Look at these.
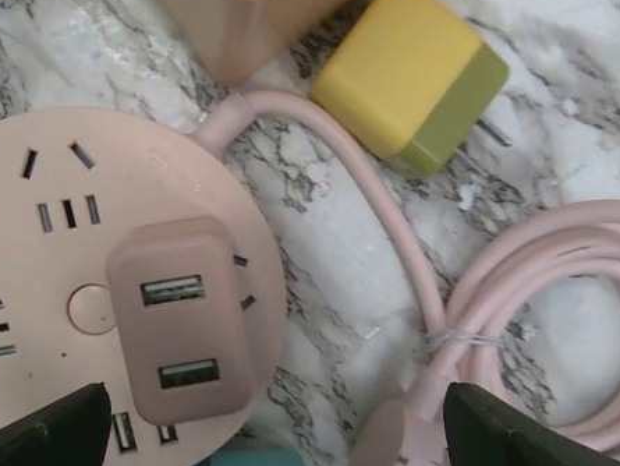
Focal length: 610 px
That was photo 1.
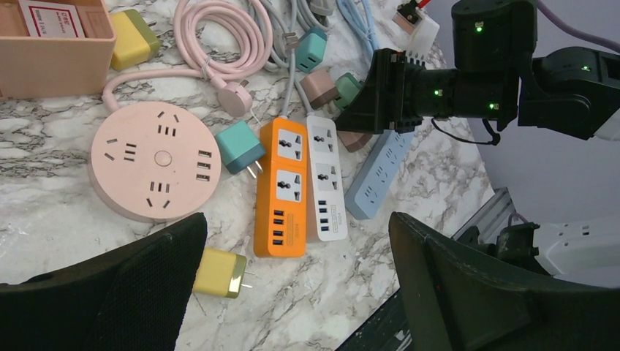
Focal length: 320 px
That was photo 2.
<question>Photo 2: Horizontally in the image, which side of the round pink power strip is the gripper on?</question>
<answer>Right.</answer>
